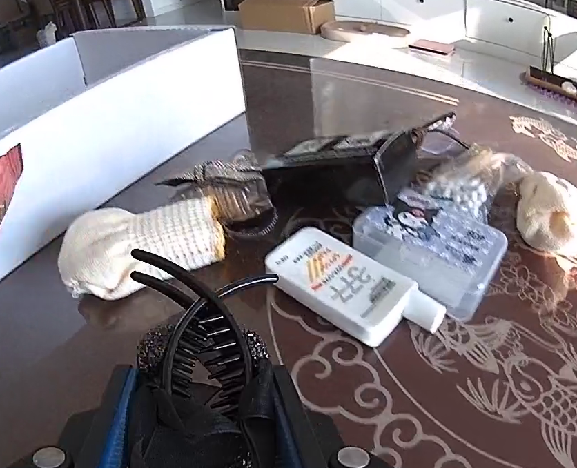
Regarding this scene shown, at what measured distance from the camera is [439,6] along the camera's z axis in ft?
7.548

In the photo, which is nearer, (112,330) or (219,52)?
(112,330)

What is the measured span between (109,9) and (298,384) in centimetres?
443.1

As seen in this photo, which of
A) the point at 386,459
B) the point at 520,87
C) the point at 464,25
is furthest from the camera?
the point at 464,25

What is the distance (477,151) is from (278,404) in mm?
346

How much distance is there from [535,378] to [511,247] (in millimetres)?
109

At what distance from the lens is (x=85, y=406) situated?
0.649 ft

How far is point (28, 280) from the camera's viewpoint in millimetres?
274

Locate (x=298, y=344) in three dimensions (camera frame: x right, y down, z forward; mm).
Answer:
(7, 60, 229)

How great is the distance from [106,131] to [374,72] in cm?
40.3

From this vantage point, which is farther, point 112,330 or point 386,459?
point 112,330

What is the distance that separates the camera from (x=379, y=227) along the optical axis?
0.251m

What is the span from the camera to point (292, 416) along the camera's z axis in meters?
0.089

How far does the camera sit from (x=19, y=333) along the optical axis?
0.777 ft

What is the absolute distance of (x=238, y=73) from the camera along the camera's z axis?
42.9 centimetres

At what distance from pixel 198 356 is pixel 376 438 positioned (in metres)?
0.115

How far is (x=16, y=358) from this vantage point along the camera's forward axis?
0.222 metres

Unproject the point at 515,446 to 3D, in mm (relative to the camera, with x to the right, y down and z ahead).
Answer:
(122, 101, 175)

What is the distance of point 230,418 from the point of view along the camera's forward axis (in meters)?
0.103

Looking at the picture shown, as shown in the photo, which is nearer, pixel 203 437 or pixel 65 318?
pixel 203 437

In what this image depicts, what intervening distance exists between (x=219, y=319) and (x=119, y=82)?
0.842 feet

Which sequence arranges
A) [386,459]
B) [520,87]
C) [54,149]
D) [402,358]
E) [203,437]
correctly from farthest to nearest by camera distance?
[520,87], [54,149], [402,358], [386,459], [203,437]

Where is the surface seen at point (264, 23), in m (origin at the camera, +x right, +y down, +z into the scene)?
(-0.103, -1.450, 2.679)
